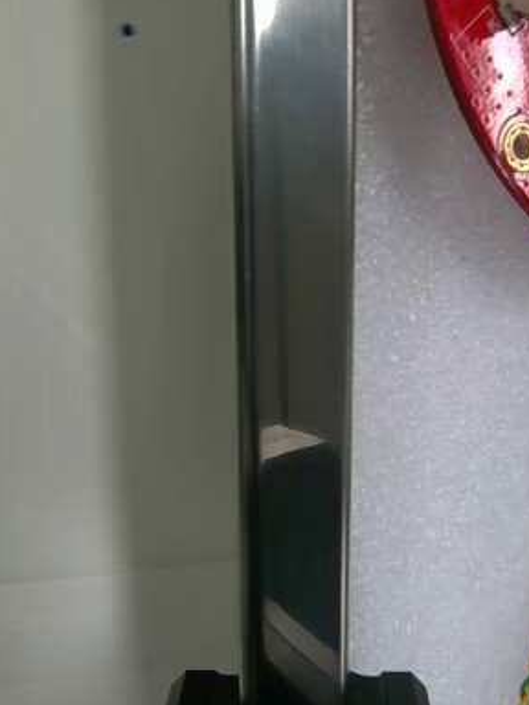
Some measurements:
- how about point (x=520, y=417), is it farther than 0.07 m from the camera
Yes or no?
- Yes
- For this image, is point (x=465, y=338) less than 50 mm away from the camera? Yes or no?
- No
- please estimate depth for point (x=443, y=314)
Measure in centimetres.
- About 12.9 cm
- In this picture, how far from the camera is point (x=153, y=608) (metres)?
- About 0.129 m
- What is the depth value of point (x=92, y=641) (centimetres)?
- About 12.8 cm
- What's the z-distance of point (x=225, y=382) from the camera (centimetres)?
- About 12.2 cm
